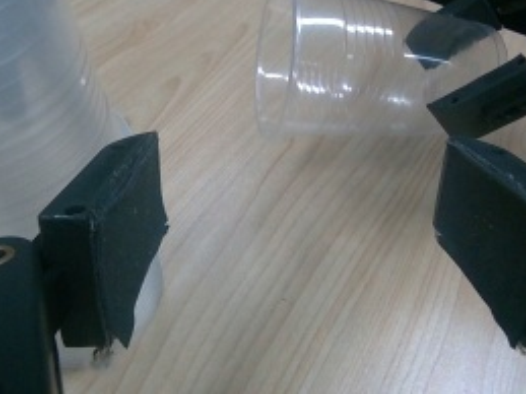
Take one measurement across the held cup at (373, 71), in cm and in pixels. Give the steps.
True size ≈ 5.7 cm
Endpoints: (356, 133), (394, 3)
Size in the image = √((394 - 356)² + (133 - 3)²) = 135 px
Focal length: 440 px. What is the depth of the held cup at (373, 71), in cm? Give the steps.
Distance = focal length × true size / size in the image = 440 × 5.7 / 135 = 18.6 cm
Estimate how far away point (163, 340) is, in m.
0.19
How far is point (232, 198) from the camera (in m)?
0.24
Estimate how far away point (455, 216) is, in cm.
9.6
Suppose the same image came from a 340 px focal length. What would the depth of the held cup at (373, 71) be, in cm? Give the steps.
Distance = focal length × true size / size in the image = 340 × 5.7 / 135 = 14.4 cm
